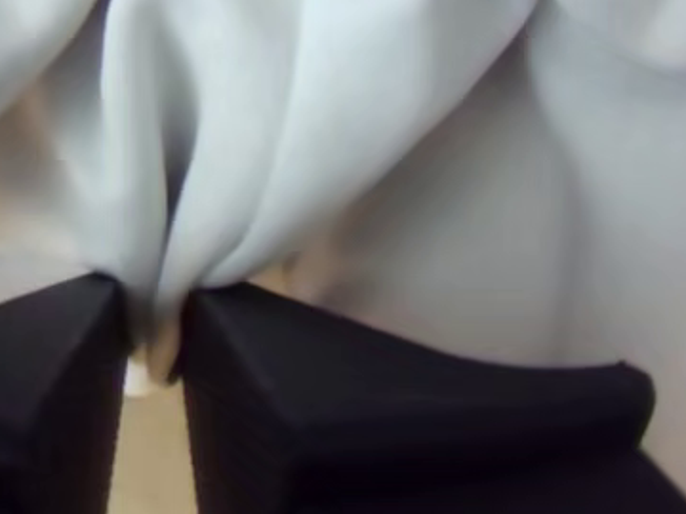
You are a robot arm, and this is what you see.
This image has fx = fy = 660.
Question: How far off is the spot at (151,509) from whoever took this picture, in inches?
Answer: The spot at (151,509) lies at roughly 6.0 in from the camera.

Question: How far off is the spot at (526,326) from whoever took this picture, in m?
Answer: The range from the camera to the spot at (526,326) is 0.131 m.

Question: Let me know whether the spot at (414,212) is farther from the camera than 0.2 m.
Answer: nope

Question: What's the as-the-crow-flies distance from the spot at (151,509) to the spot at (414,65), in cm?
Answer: Between the spot at (151,509) and the spot at (414,65), the distance is 12.3 cm.

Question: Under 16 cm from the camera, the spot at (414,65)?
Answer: yep

